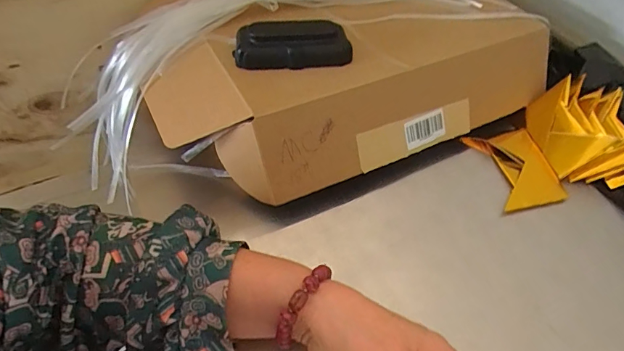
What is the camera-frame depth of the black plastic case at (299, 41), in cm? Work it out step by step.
Edges: (232, 50), (352, 47)
Real size across the view: about 11.2 cm
Size in pixels = sqrt((352 - 232)^2 + (50 - 47)^2) = 120 px
Focal length: about 420 px
Distance = focal length * real size / size in pixels = 420 * 11.2 / 120 = 39.2 cm
